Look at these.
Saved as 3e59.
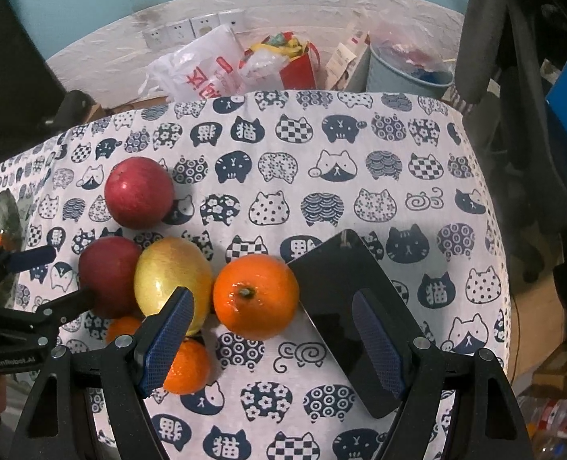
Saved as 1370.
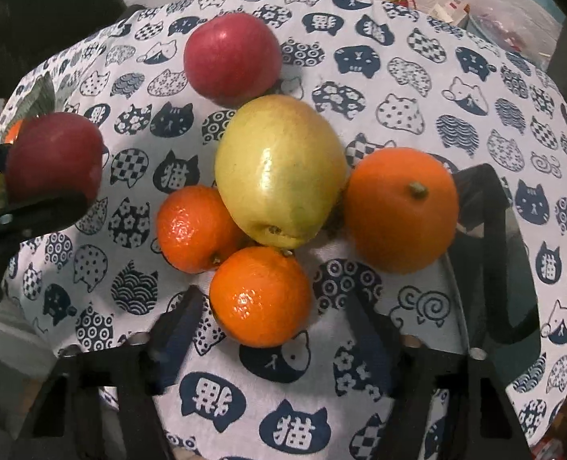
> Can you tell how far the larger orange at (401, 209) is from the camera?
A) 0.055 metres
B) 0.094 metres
B
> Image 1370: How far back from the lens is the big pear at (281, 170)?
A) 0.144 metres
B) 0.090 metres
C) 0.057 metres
B
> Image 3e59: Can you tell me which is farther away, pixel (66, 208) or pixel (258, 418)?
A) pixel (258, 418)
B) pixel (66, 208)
B
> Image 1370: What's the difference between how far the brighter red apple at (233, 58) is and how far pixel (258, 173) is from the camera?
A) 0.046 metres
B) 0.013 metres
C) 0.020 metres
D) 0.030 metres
D
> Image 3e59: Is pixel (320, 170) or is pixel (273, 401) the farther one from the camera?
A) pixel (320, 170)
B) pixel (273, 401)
A
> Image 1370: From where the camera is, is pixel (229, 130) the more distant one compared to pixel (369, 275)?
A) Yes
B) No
B
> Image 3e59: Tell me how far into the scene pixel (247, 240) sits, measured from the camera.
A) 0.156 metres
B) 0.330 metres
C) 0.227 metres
C
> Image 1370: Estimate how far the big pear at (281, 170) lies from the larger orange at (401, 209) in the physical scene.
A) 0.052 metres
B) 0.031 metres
A
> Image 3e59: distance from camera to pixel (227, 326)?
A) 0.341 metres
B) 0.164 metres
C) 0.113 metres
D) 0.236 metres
B
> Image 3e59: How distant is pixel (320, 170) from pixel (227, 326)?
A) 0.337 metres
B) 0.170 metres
B
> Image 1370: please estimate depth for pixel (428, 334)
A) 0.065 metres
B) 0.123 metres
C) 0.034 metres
B
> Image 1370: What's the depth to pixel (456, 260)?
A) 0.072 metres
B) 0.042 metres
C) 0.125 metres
C
